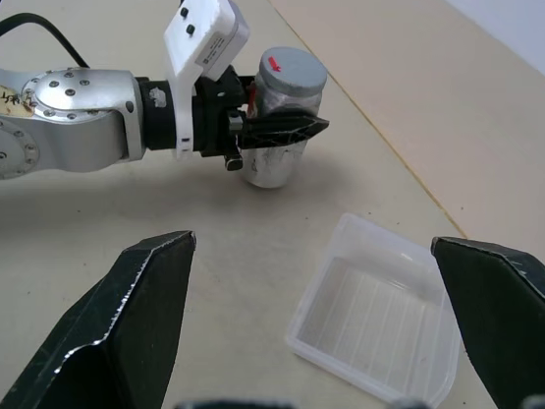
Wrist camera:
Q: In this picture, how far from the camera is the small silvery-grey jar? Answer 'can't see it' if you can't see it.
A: About 321 mm.
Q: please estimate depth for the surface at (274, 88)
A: About 277 mm.
